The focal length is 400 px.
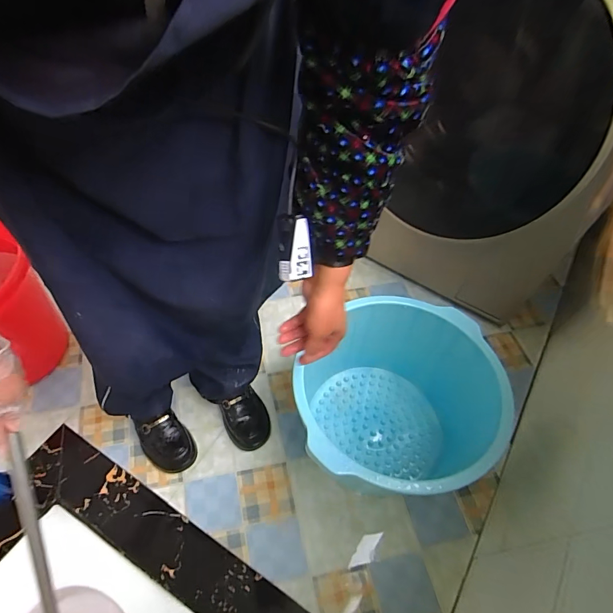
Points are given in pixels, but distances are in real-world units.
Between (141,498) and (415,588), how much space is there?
53.3cm

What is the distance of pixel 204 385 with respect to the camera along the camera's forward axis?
0.790 m

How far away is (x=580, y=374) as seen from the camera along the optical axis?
0.833m

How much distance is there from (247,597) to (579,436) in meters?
0.639

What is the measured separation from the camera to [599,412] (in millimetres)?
689

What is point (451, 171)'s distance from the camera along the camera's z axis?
1.070 m

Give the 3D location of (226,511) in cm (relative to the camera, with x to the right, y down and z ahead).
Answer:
(-15.7, 40.1, 71.7)

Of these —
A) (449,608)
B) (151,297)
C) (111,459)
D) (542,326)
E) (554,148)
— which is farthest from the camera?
(542,326)

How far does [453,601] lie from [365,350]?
48.9 cm

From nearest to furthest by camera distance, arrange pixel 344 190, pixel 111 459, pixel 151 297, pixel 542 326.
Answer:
pixel 344 190 → pixel 151 297 → pixel 111 459 → pixel 542 326

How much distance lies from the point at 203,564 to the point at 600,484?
0.653 meters

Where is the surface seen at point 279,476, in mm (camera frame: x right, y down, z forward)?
(-57, 349, 766)

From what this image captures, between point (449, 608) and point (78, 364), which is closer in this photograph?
point (449, 608)

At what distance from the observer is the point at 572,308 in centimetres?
105.7

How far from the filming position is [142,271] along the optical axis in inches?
19.44

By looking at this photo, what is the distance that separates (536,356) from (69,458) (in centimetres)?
109.9

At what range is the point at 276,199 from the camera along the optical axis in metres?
0.497

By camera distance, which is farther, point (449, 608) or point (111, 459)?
point (111, 459)

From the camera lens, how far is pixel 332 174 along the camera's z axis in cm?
40.3

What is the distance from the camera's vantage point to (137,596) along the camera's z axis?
2.018 feet

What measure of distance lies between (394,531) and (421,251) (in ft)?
2.389

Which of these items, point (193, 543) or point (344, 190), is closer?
point (344, 190)

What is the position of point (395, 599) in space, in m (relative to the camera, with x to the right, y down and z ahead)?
(0.152, 0.508, 0.640)
